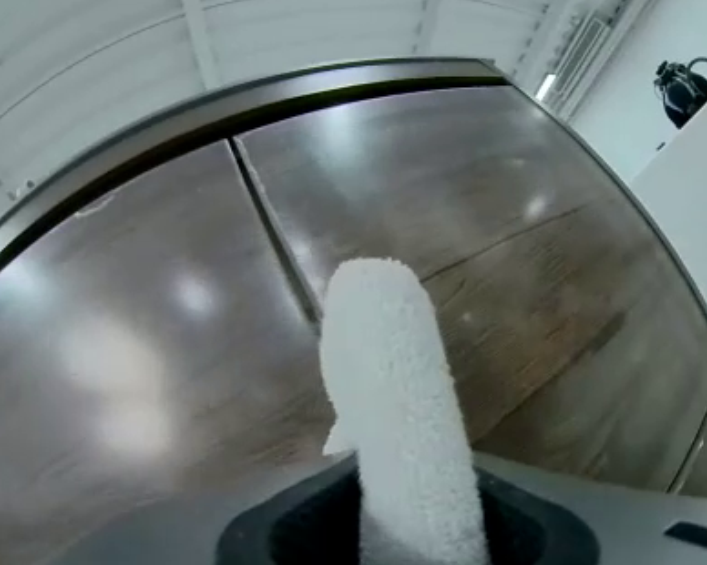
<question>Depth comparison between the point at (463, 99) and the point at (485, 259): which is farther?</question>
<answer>point at (463, 99)</answer>
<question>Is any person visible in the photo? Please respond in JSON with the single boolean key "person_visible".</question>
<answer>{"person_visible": false}</answer>
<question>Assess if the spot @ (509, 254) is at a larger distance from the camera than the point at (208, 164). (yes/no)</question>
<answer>No.</answer>
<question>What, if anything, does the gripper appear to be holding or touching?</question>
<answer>A white, fuzzy, elongated object</answer>
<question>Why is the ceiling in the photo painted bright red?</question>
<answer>The ceiling is not bright red; it is white.</answer>
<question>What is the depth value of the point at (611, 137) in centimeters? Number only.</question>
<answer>313.0</answer>
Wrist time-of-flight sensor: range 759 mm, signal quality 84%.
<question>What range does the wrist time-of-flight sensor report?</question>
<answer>759 mm</answer>
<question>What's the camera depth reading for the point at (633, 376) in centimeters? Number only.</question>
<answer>14.2</answer>
